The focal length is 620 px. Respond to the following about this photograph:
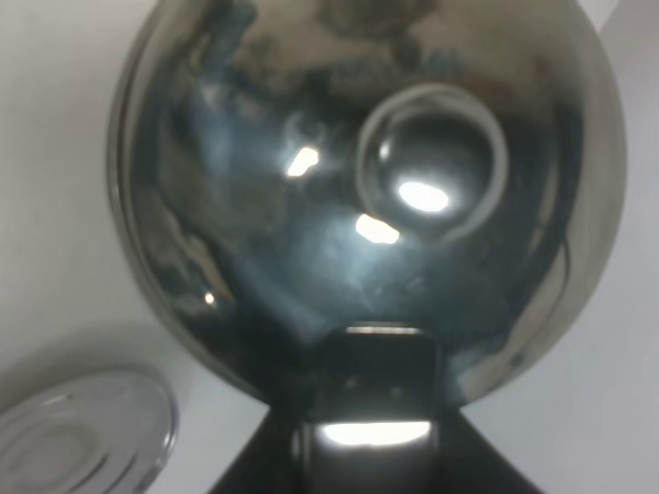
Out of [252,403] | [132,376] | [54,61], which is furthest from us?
[252,403]

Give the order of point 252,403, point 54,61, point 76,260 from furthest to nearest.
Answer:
point 252,403, point 76,260, point 54,61

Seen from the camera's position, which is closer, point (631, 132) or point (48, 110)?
point (48, 110)

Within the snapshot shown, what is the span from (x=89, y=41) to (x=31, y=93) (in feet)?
0.068

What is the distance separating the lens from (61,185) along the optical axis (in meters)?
0.186

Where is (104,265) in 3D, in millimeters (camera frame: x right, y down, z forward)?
(-76, 5, 211)

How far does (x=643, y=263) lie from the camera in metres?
0.357

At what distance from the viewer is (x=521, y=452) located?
0.374 metres

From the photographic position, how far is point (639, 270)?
35.7 centimetres

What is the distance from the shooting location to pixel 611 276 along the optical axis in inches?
14.37

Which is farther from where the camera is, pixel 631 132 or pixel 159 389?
pixel 631 132

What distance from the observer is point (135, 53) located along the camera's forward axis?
0.180 m

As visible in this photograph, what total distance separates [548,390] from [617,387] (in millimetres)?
37

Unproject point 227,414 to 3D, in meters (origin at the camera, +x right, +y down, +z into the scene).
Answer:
(-0.050, 0.081, 0.309)

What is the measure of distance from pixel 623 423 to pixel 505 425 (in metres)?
0.066

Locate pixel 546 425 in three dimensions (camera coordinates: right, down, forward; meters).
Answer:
(0.129, 0.103, 0.369)

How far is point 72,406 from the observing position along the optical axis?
0.227 metres

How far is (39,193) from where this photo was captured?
18.3 centimetres

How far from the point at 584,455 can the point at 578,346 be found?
62 mm

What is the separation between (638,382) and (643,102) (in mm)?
164

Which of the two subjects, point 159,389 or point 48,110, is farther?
point 159,389

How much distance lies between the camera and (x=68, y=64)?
0.557ft

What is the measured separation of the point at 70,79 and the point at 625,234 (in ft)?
1.029
